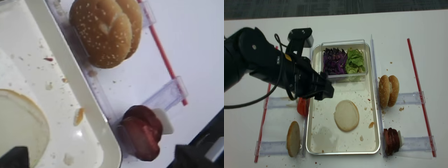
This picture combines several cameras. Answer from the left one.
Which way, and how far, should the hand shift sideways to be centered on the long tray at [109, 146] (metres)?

Around 0.012 m right.

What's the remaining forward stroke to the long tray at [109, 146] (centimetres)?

About 20.1 cm along the axis.

